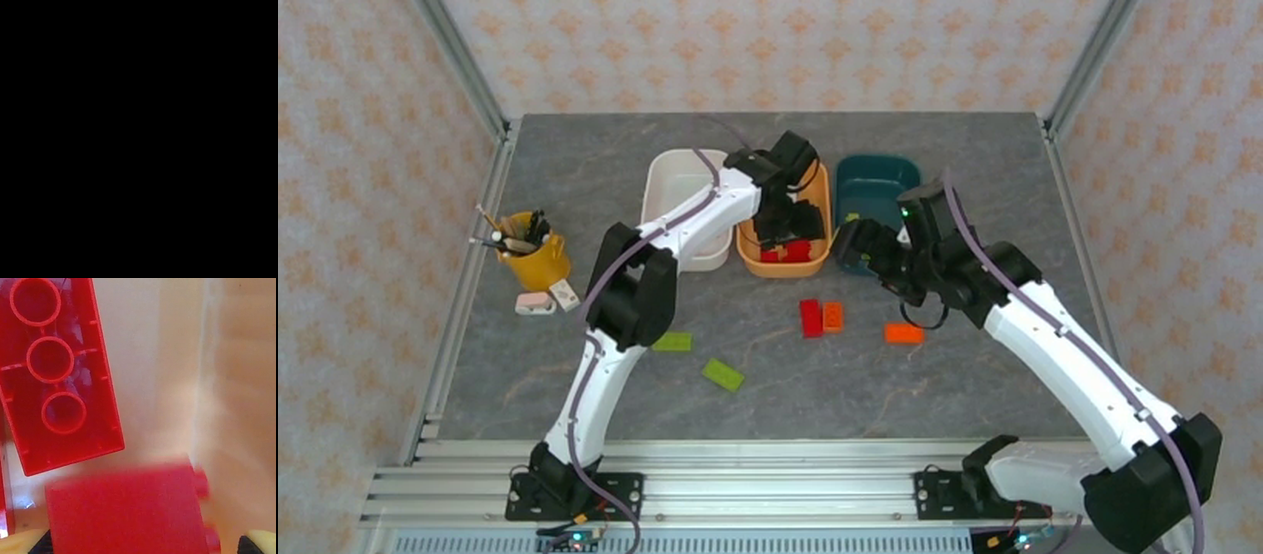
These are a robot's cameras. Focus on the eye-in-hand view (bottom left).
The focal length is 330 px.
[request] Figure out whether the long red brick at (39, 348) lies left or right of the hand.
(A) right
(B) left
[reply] B
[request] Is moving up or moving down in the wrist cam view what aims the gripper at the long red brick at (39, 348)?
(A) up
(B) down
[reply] A
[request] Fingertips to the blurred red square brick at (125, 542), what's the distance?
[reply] 0.3 inches
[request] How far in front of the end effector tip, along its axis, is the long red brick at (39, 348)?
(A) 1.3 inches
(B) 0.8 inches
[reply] B
